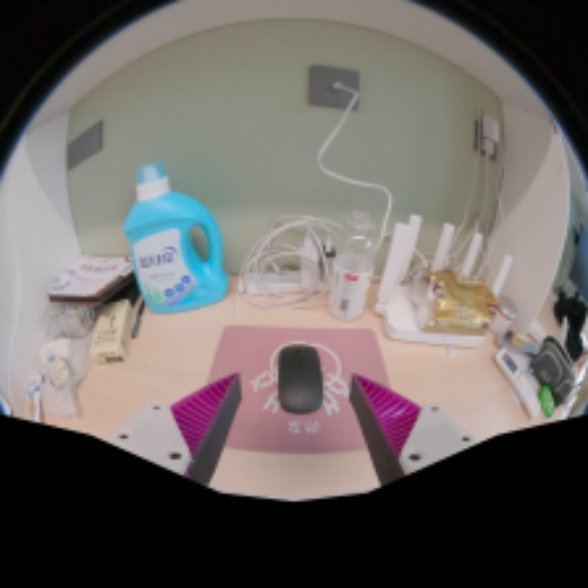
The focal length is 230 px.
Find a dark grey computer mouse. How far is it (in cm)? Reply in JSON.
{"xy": [297, 366], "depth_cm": 29.5}
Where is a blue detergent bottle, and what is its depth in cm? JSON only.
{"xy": [169, 274], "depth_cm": 35.3}
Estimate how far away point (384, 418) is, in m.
0.096
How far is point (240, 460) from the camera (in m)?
0.207
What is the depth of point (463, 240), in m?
0.437
